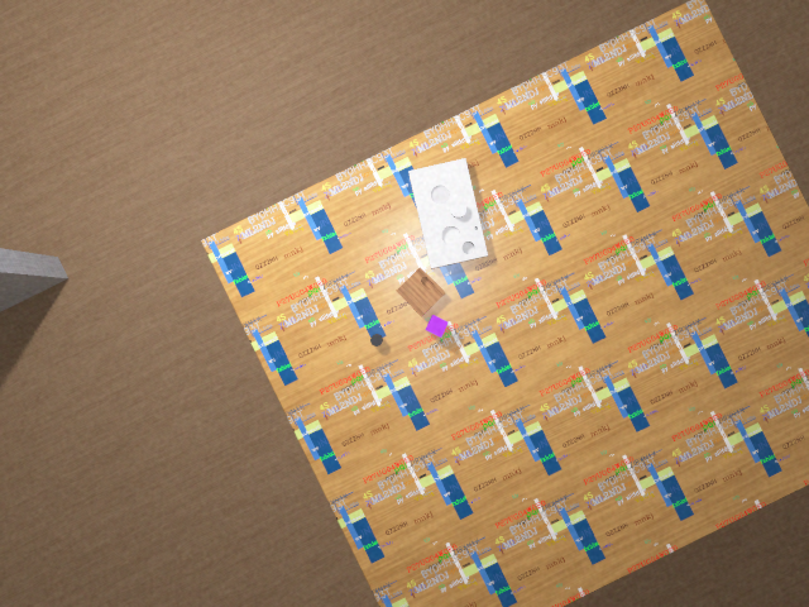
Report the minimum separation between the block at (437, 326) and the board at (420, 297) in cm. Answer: 1.3 cm.
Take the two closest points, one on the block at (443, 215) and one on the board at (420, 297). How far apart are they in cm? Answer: 1.3 cm.
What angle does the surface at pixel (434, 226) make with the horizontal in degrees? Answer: 1 deg.
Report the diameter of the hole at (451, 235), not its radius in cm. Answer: 3.8 cm.
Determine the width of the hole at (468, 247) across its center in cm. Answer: 2.6 cm.
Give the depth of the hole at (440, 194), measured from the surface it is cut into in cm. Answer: 0.3 cm.
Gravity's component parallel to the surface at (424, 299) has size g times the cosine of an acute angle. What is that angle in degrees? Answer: 90 deg.
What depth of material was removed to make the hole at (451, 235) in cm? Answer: 0.7 cm.
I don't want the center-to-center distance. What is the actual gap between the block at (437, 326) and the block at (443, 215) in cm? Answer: 9.3 cm.
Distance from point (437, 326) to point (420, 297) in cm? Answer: 7.0 cm.
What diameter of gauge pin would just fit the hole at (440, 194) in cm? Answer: 3.8 cm.
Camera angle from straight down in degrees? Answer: 1 deg.
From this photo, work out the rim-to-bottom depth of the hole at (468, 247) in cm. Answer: 1.3 cm.
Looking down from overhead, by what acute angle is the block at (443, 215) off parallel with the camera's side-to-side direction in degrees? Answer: 77 deg.
